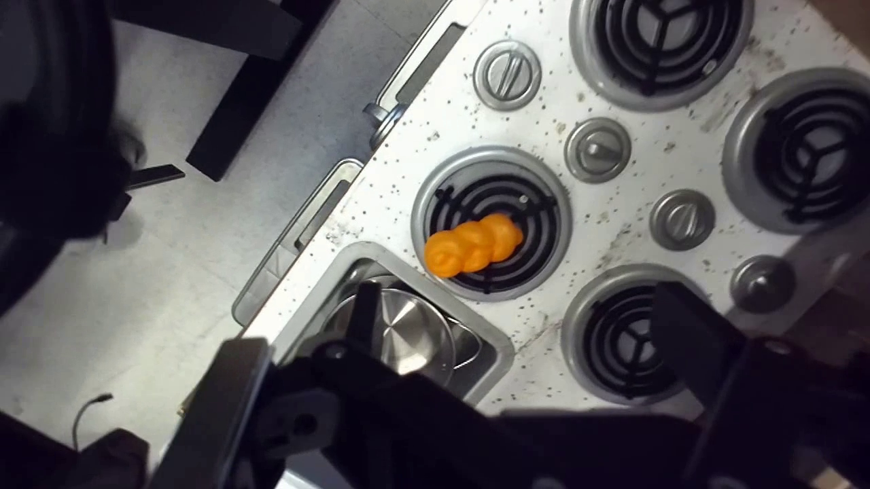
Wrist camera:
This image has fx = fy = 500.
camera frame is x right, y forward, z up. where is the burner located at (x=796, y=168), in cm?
(28.5, 39.4, 6.1)
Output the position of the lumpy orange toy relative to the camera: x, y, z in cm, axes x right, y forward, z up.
(2.7, 38.4, 0.0)
